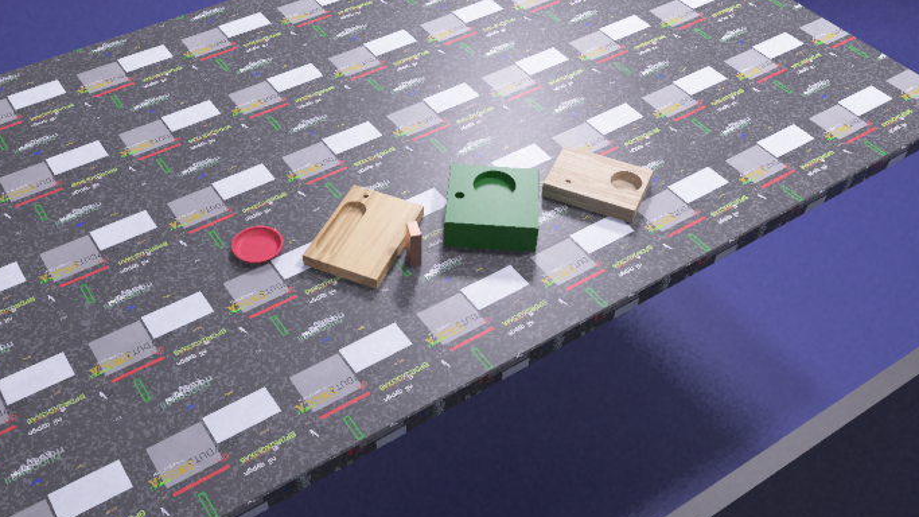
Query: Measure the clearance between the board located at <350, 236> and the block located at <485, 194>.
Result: 3 centimetres.
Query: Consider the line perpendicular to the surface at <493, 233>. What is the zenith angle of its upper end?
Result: 90 degrees.
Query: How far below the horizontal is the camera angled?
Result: 46 degrees.
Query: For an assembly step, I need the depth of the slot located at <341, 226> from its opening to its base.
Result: 1 centimetre.
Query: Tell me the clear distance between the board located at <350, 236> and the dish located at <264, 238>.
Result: 3 centimetres.
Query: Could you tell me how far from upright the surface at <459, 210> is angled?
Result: 90 degrees.
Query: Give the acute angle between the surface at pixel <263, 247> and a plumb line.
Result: 90 degrees.
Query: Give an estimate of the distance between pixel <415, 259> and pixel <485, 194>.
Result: 13 centimetres.
